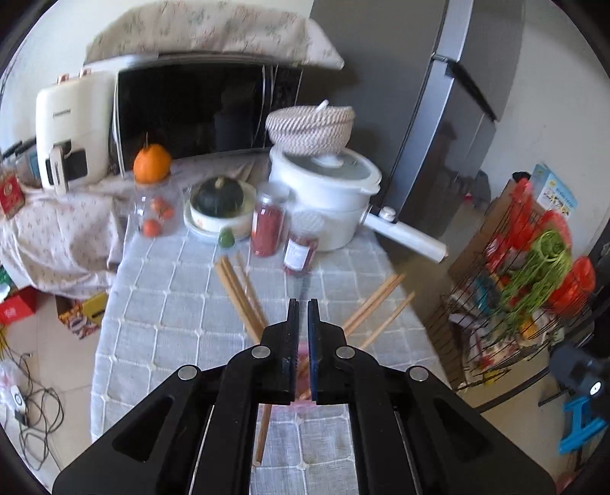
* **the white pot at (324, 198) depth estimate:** 417 mm
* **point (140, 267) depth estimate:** 387 mm
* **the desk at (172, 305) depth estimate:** 354 mm
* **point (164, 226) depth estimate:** 479 mm
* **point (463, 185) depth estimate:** 926 mm
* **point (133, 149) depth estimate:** 386 mm
